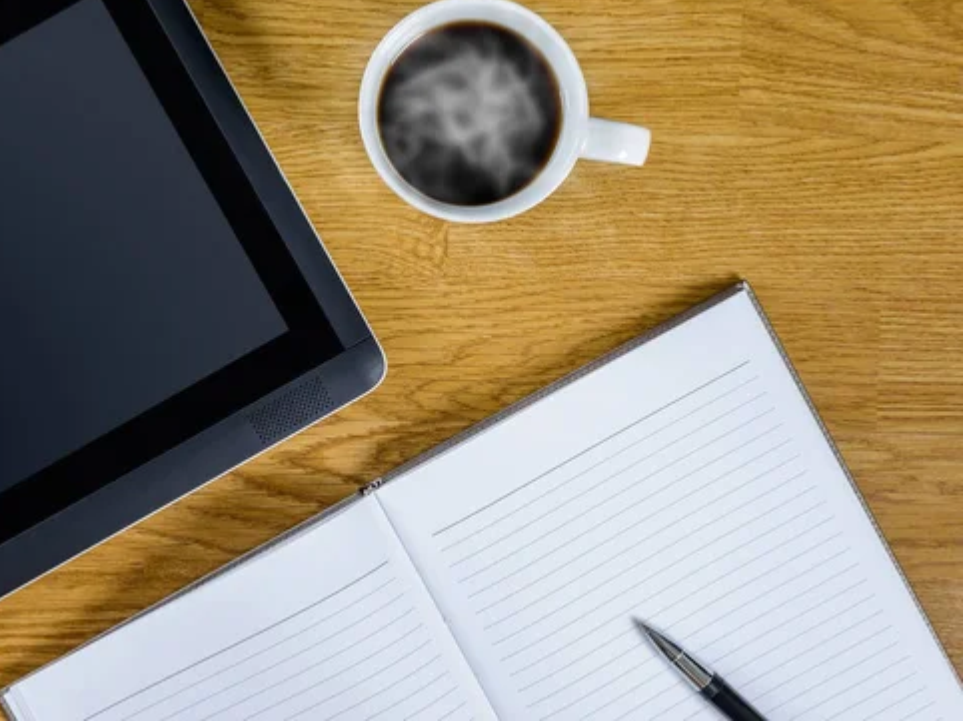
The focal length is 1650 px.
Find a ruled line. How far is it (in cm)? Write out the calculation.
Pixel: (682, 578)
Endpoints: (502, 658), (826, 522)
Apparent span = √((826 − 502)² + (658 − 522)²) = 351 px
Physical span ≈ 14.2 cm
Distance from the camera = focal length × physical span ÷ apparent span = 1650 × 14.2 ÷ 351 = 66.8 cm
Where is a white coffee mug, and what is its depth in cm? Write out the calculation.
Pixel: (570, 96)
Endpoints: (368, 64), (646, 154)
Apparent span = √((646 − 368)² + (154 − 64)²) = 292 px
Physical span ≈ 10.8 cm
Distance from the camera = focal length × physical span ÷ apparent span = 1650 × 10.8 ÷ 292 = 61.0 cm
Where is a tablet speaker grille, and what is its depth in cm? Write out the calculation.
Pixel: (292, 410)
Endpoints: (256, 432), (326, 390)
Apparent span = √((326 − 256)² + (432 − 390)²) = 82 px
Physical span ≈ 2.9 cm
Distance from the camera = focal length × physical span ÷ apparent span = 1650 × 2.9 ÷ 82 = 58.4 cm
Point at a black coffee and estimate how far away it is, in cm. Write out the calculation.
Pixel: (470, 112)
Endpoints: (394, 166), (544, 58)
Apparent span = √((544 − 394)² + (166 − 58)²) = 185 px
Physical span ≈ 7.0 cm
Distance from the camera = focal length × physical span ÷ apparent span = 1650 × 7.0 ÷ 185 = 62.4 cm
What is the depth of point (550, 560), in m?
0.67
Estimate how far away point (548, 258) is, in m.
0.66
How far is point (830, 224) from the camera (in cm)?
66.1
